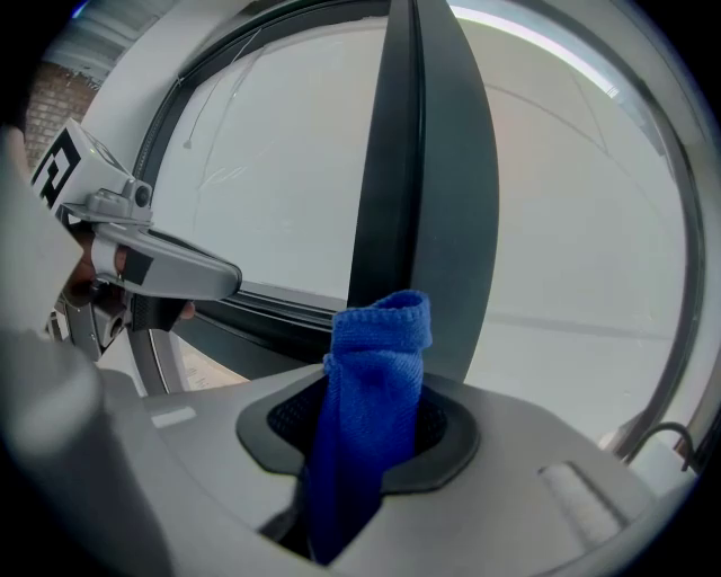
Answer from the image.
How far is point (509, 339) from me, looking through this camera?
Somewhere near 20.0 centimetres.
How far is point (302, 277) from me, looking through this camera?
Somewhere near 23.7 centimetres.
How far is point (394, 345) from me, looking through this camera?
Somewhere near 7.5 centimetres.
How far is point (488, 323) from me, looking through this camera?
Somewhere near 20.5 centimetres.
